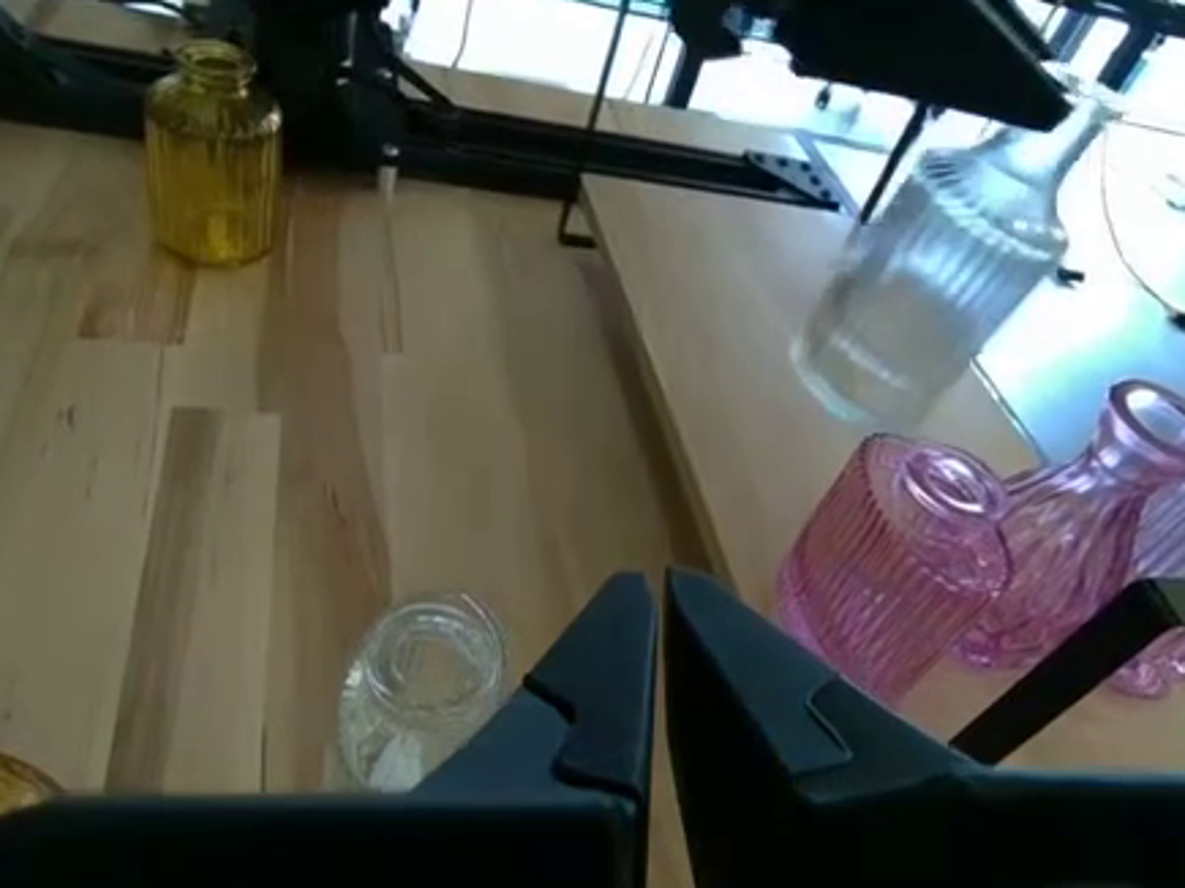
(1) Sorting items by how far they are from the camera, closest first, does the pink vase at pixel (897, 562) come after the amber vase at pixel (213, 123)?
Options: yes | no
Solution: no
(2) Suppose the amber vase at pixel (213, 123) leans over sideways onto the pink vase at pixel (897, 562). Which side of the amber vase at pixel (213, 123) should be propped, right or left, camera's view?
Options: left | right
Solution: right
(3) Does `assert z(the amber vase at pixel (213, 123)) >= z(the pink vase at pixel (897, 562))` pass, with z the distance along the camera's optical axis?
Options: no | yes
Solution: yes
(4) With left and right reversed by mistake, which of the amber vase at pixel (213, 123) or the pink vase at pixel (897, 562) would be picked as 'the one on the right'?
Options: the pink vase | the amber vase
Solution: the amber vase
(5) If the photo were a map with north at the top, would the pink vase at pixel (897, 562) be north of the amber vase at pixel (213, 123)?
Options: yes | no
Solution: no
